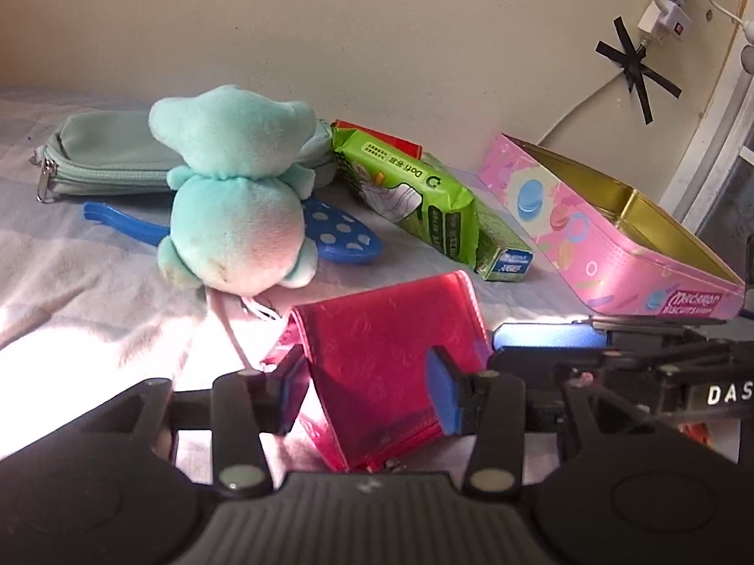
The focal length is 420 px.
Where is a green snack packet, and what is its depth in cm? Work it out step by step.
Pixel: (414, 194)
Edges: (333, 141), (479, 231)
Apparent span = √((479 − 333)² + (231 − 141)²) = 172 px
True span ≈ 12.3 cm
Depth = focal length × true span ÷ apparent span = 420 × 12.3 ÷ 172 = 30.0 cm
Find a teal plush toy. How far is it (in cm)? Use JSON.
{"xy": [237, 237], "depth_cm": 19.1}
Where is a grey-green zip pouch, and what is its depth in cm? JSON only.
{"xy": [99, 153], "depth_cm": 24.1}
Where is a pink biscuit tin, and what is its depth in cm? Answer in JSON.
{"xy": [626, 258], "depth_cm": 30.4}
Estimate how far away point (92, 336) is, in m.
0.163
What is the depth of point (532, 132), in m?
0.563
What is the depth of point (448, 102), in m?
0.514
